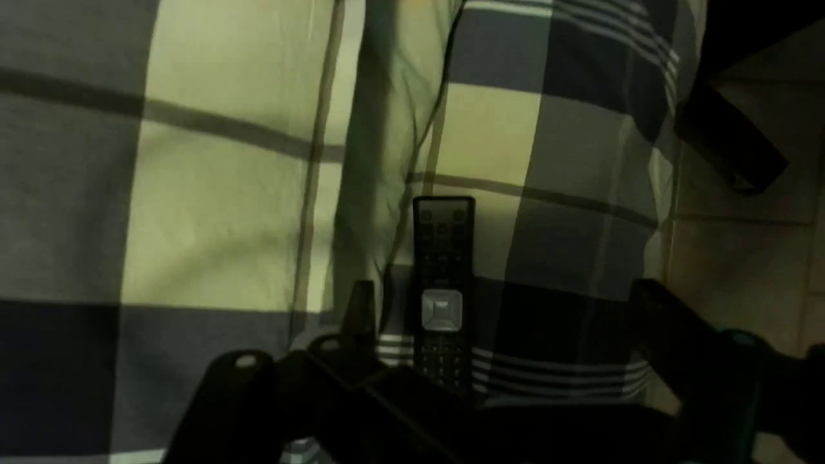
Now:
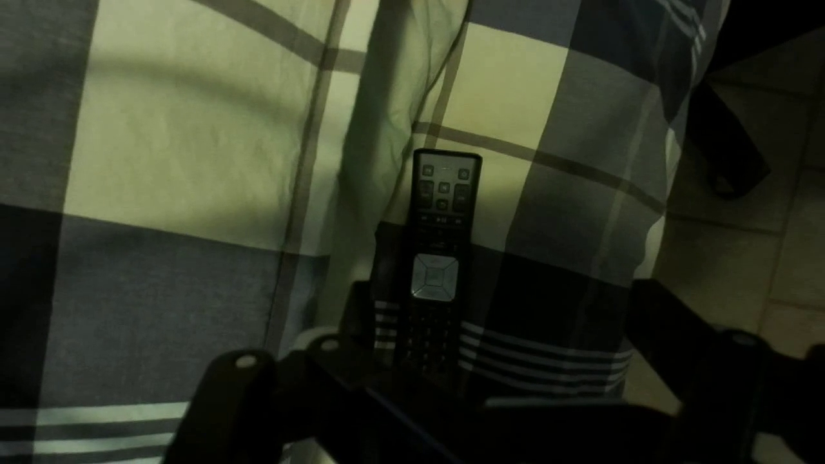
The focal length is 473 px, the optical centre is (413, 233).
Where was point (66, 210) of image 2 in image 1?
[122, 301]
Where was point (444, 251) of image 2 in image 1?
[448, 286]
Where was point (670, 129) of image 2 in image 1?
[655, 148]
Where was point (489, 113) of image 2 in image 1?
[476, 158]
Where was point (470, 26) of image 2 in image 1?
[450, 85]
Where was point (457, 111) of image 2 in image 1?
[448, 159]
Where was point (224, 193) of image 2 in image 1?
[241, 271]
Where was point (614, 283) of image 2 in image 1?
[613, 300]
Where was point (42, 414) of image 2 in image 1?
[113, 458]
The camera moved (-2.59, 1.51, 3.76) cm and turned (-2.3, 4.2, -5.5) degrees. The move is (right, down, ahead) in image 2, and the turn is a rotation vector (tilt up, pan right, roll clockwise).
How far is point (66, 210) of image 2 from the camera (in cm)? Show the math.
Match in image 1: (122, 301)
Lens distortion: small
With the camera's turn undone = (122, 301) rotated by (2.3, -4.2, 5.5) degrees = (69, 254)
Parallax in y = 254 - 210 = 44 px
Pixels from centre = 254 - 233 = 21 px
Depth = (focal length * move down - pixels from centre * move ahead) / parallax = (473 * 1.51 - 21 * 3.76) / 44 = (714.23 - 78.96) / 44 = 635.27 / 44 = 14.4 cm
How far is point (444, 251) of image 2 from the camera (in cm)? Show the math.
Match in image 1: (448, 286)
Lens distortion: small
With the camera's turn undone = (448, 286) rotated by (2.3, -4.2, 5.5) degrees = (409, 268)
Parallax in x = 409 - 444 = -35 px
Pixels from centre = 409 - 413 = -4 px
Depth = (focal length * move right - pixels from centre * move ahead) / parallax = (473 * (-2.59) - (-4) * 3.76) / (-35) = (-1225.07 - (-15.04)) / (-35) = -1210.03 / (-35) = 34.6 cm
